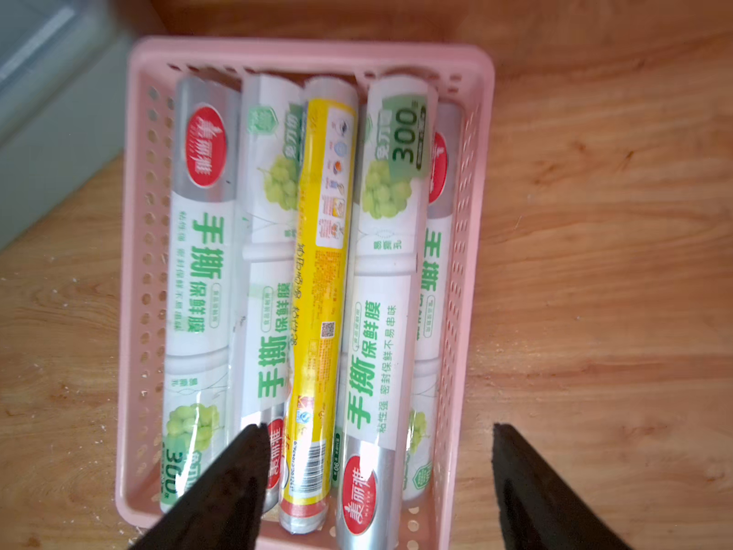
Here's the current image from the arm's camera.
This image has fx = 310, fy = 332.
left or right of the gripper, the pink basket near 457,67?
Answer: Right
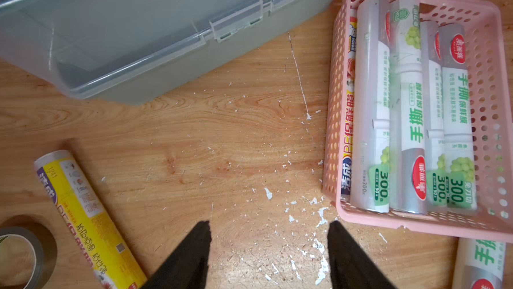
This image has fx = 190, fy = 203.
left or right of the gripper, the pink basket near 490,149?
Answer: Right
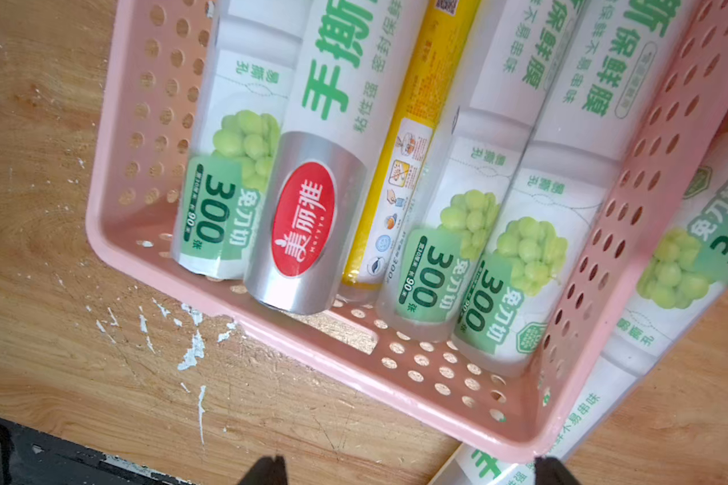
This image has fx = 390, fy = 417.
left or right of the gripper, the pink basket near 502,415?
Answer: Right
